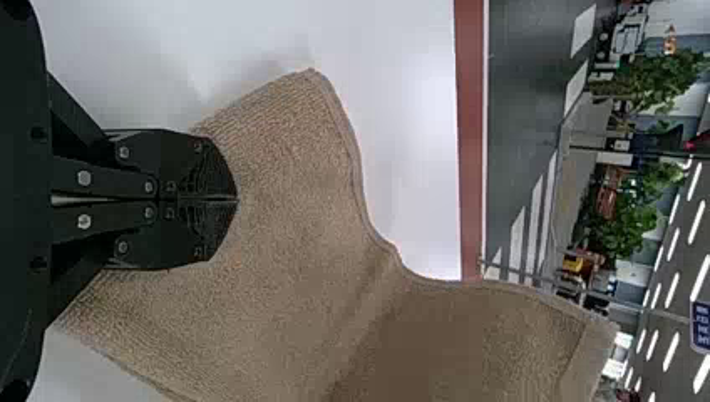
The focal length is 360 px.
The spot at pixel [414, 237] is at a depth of 0.42 m.
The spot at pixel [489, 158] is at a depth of 3.27 m.
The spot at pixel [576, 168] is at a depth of 7.78 m.
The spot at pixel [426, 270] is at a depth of 0.47 m.
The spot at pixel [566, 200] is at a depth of 7.45 m.
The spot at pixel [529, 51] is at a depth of 3.67 m.
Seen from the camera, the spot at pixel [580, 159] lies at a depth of 7.99 m.
